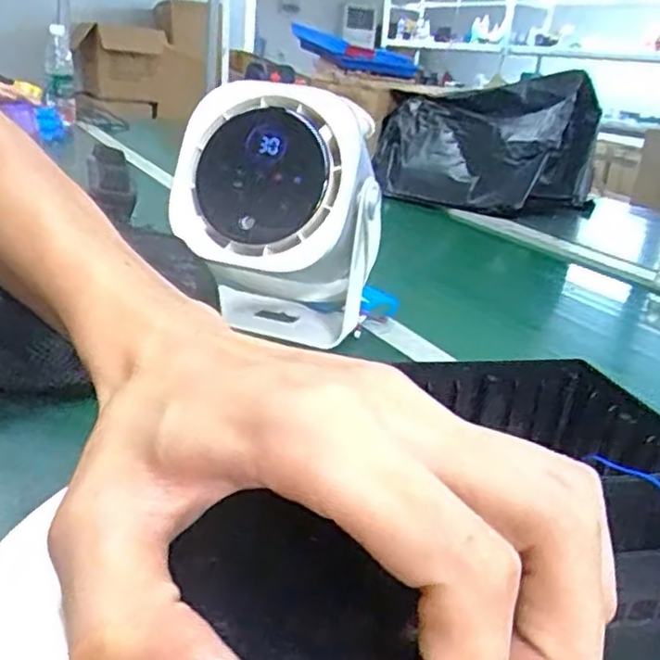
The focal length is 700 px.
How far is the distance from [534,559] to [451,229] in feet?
3.52

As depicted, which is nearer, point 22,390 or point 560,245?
point 22,390

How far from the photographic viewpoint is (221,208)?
1.770 feet

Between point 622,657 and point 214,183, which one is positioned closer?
point 622,657

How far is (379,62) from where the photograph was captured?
1845mm

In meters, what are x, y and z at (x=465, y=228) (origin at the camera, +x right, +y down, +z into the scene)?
(0.224, -0.167, 1.148)

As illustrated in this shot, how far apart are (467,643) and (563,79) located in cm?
122.7

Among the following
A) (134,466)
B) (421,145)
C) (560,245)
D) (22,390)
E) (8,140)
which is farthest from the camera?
(421,145)

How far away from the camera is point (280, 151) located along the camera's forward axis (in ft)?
1.73

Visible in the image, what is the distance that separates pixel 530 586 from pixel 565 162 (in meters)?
1.31

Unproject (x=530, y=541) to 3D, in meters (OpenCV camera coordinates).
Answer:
(0.039, 0.041, 0.136)

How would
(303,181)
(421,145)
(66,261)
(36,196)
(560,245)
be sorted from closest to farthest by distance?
(66,261) → (36,196) → (303,181) → (560,245) → (421,145)

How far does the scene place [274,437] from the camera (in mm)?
139

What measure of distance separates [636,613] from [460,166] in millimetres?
1052

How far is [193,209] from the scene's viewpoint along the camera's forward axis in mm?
552

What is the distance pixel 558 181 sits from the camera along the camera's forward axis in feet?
4.36

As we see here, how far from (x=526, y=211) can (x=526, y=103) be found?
192 mm

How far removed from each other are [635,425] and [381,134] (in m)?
1.15

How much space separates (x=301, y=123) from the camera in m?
0.53

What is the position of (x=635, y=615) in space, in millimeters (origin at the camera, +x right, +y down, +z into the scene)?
(118, 110, 269)

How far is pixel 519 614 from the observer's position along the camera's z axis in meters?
0.14

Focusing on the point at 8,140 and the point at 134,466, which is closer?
the point at 134,466

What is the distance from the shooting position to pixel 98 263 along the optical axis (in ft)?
0.75
